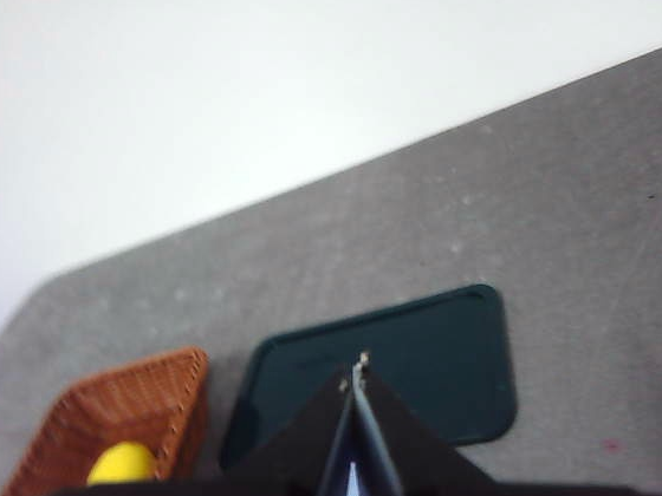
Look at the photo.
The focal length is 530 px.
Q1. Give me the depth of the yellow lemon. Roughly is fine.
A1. Maybe 18 inches.

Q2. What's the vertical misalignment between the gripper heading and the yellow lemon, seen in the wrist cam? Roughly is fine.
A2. Moving 10 inches down aligns it.

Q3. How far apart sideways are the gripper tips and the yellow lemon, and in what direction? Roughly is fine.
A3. About 8 inches left, I think.

